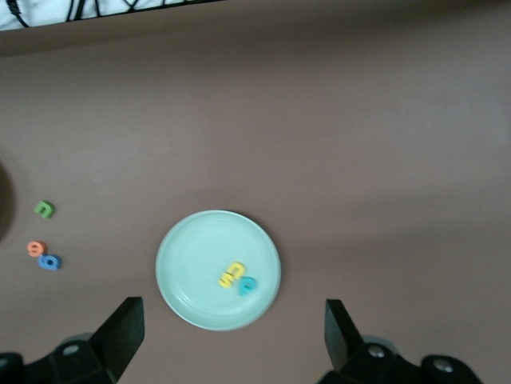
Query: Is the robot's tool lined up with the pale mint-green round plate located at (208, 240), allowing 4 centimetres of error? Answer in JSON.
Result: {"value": false}
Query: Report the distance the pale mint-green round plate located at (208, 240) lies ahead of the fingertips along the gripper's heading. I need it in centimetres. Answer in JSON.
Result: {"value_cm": 34.8}
